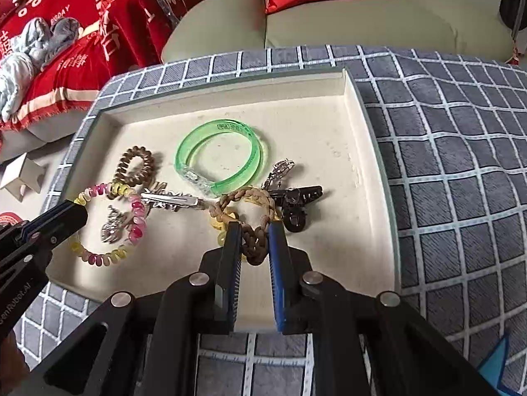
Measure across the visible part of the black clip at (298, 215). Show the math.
Physical span ≈ 3.0 cm
Endpoints: (295, 188), (300, 231)
Span in pixels = √((300 − 295)² + (231 − 188)²) = 43 px
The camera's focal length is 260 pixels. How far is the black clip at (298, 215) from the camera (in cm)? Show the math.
Depth = focal length × physical span ÷ span in pixels = 260 × 3.0 ÷ 43 = 18.1 cm
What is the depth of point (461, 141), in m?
0.180
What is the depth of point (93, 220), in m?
0.219
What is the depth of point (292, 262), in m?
0.091
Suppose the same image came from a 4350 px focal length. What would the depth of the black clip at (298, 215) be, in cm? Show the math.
Depth = focal length × physical span ÷ span in pixels = 4350 × 3.0 ÷ 43 = 303.5 cm
